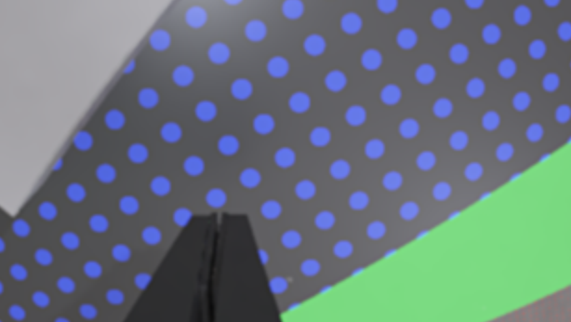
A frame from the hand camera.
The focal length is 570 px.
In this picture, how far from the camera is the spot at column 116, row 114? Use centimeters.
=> 15.6 cm.
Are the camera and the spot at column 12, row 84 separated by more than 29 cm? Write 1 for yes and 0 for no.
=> 0
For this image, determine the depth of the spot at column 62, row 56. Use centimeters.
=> 12.3 cm.
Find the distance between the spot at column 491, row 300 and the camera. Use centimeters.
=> 18.7 cm.
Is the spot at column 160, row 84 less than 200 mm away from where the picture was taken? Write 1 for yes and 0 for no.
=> 1
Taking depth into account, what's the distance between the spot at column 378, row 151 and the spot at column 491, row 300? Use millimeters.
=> 72 mm.
